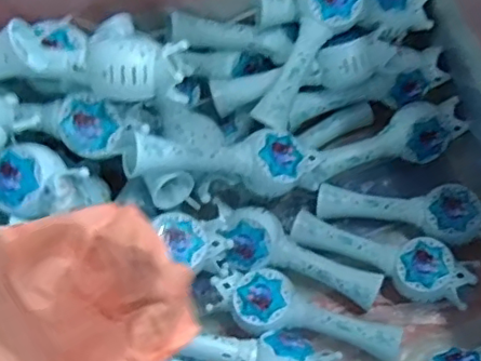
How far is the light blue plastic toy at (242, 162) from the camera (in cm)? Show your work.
Edges: (124, 141), (314, 167)
Physical size ≈ 22.0 cm
Size in the image = √((314 − 124)² + (167 − 141)²) = 192 px
Focal length ≈ 620 px
Depth = focal length × physical size / size in the image = 620 × 22.0 / 192 = 71.0 cm
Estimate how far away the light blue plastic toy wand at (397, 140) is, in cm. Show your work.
Edges: (300, 181), (467, 125)
Physical size ≈ 22.7 cm
Size in the image = √((467 − 300)² + (181 − 125)²) = 176 px
Depth = focal length × physical size / size in the image = 620 × 22.7 / 176 = 80.0 cm
